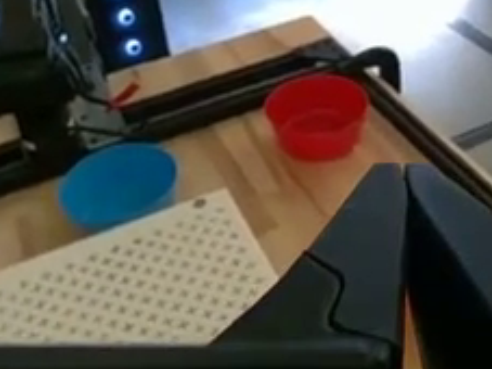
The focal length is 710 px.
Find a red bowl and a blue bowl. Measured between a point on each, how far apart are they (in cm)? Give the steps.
Red bowl: pixel (317, 105), depth ≈ 85.2 cm
Blue bowl: pixel (120, 183), depth ≈ 75.6 cm
Gap in the image plane ≈ 22.2 cm
Depth gap = 85.2 - 75.6 = 9.6 cm
Total distance = √(gap in the image plane² + depth gap²) = √(22.2² + 9.6²) = 24.2 cm
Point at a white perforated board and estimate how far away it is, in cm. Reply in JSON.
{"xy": [159, 281], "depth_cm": 48.2}
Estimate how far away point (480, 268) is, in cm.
7.3
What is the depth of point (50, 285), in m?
0.484
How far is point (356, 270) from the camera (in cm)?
7.1
